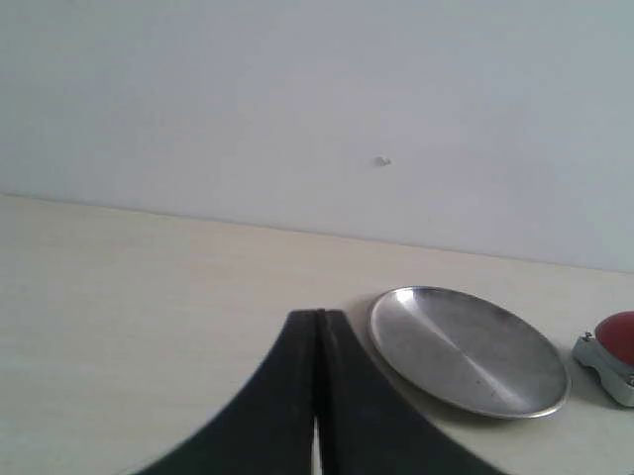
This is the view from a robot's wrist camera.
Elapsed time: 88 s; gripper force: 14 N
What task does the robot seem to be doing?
Unclear; perhaps pressing the red button

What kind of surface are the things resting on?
A pale wooden tabletop

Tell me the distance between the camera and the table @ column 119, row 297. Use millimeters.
Estimated at 501 mm.

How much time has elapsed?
88 s

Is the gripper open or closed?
The gripper looks closed.

